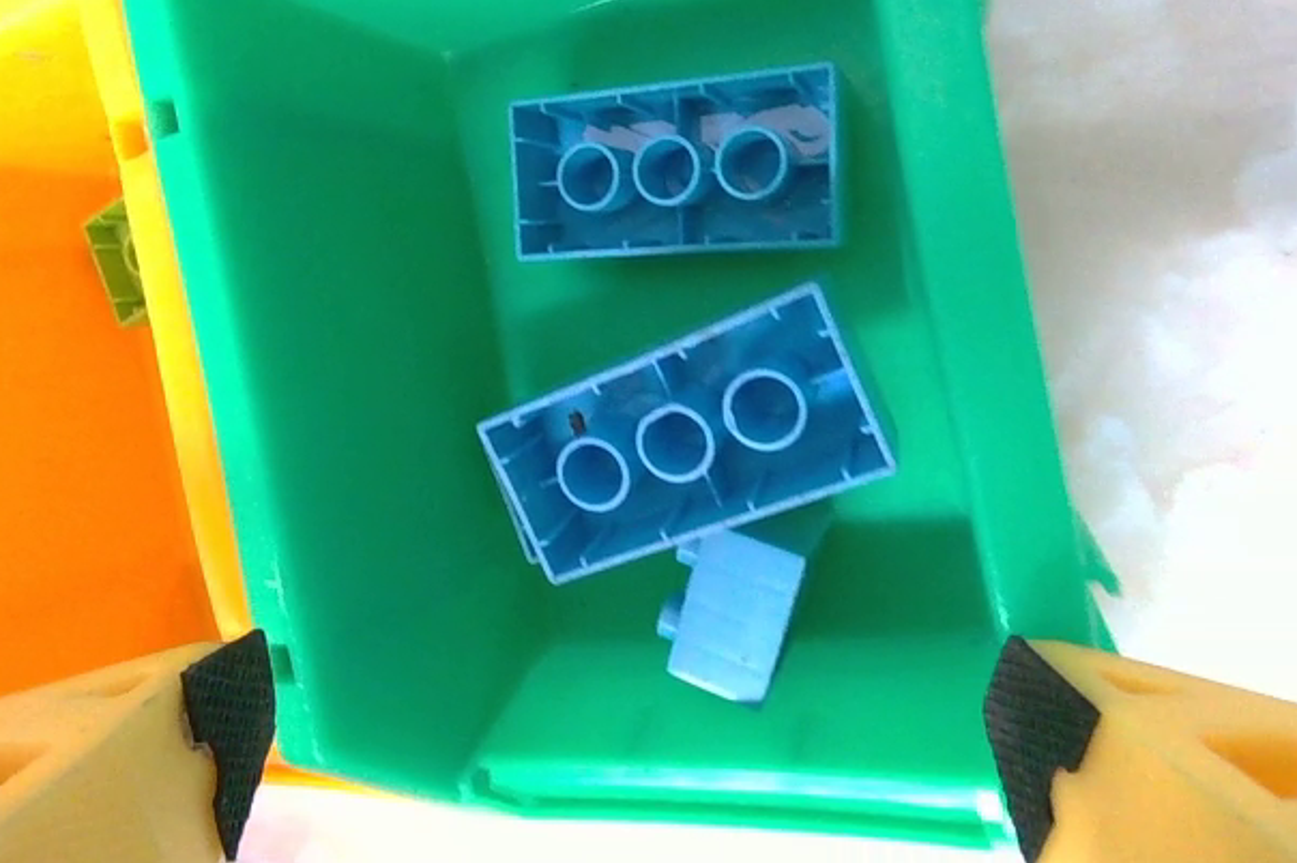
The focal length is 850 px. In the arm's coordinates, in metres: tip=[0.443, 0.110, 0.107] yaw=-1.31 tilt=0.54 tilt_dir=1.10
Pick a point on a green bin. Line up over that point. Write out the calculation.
Green bin: at (366, 381)
Spot straight below the gripper: (769, 529)
Gap right in the image ~ -0.071 m
Gap up in the image ~ 0.026 m
Image right, in the arm's axes = (cos(yaw), sin(yaw)) = (cos(-1.31), sin(-1.31)) = (0.258, -0.966)
Image up, in the arm's axes = (-sin(yaw), cos(yaw)) = (0.966, 0.258)
Move = gap right * image right + gap up * image up = -0.071 * (0.258, -0.966) + 0.026 * (0.966, 0.258) = (0.007, 0.075) m
Target = tip + move = (0.443, 0.110) + (0.007, 0.075) = (0.450, 0.185) m
Length of the move = sqrt(0.007**2 + 0.075**2) = 0.075 m
Already lined up (within 0.02 m)? 0.075 >= 0.02, so no
